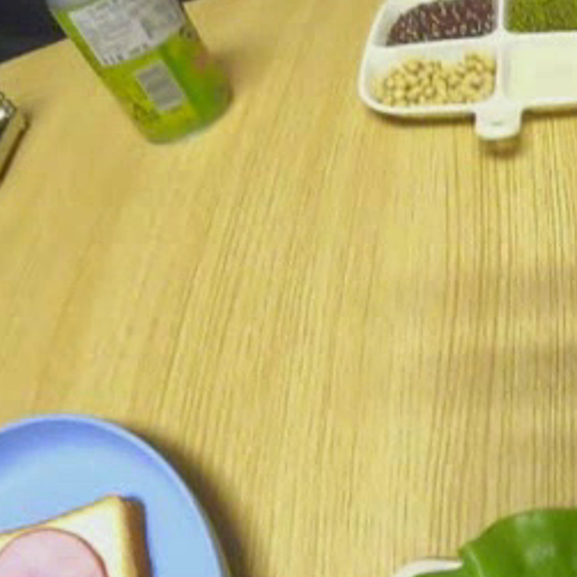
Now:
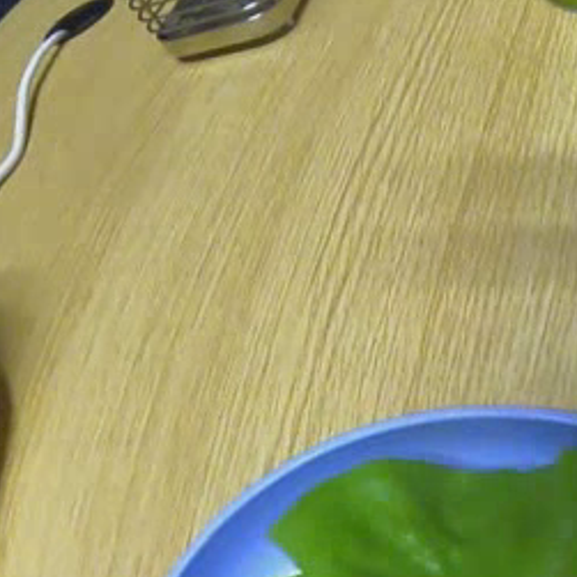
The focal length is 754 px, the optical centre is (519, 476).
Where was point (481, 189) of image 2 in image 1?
[79, 291]
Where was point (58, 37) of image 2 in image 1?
out of view
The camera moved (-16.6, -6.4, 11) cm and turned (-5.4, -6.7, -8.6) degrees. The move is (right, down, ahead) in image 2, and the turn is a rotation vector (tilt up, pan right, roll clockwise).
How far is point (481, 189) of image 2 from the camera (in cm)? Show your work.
Match in image 1: (79, 291)
Lens distortion: too large to triangulate
Estimated depth ≈ 25.8 cm
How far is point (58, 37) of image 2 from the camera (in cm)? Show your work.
Match in image 1: out of view, so can't triangulate
Estimated depth ≈ 34.8 cm
